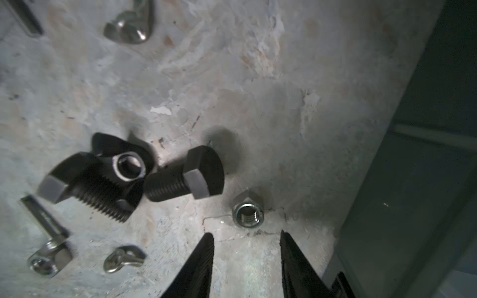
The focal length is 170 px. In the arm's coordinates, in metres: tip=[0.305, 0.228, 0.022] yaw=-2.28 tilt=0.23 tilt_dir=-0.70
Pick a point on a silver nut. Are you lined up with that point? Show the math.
Silver nut: pixel (247, 211)
Going straight down, the gripper lands at: (241, 231)
Error right in the image ~ 0.003 m
Error up in the image ~ 0.012 m
Image right, in the arm's axes = (cos(yaw), sin(yaw)) = (cos(-2.28), sin(-2.28)) = (-0.651, -0.759)
Image up, in the arm's axes = (-sin(yaw), cos(yaw)) = (0.759, -0.651)
Move = error right * image right + error up * image up = 0.003 * (-0.651, -0.759) + 0.012 * (0.759, -0.651) = (0.007, -0.010) m
Goal = tip + move = (0.305, 0.228) + (0.007, -0.010) = (0.312, 0.218) m
Distance to move = sqrt(0.007**2 + (-0.010)**2) = 0.012 m
Lined up (within 0.02 m)? 0.012 < 0.02, so yes
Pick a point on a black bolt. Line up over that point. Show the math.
Black bolt: pixel (197, 177)
Going straight down, the gripper lands at: (241, 231)
Error right in the image ~ -0.020 m
Error up in the image ~ 0.041 m
Image right, in the arm's axes = (cos(yaw), sin(yaw)) = (cos(-2.28), sin(-2.28)) = (-0.651, -0.759)
Image up, in the arm's axes = (-sin(yaw), cos(yaw)) = (0.759, -0.651)
Move = error right * image right + error up * image up = -0.020 * (-0.651, -0.759) + 0.041 * (0.759, -0.651) = (0.044, -0.012) m
Goal = tip + move = (0.305, 0.228) + (0.044, -0.012) = (0.349, 0.216) m
Distance to move = sqrt(0.044**2 + (-0.012)**2) = 0.046 m
Lined up before the move (within 0.02 m)? 0.046 >= 0.02, so no
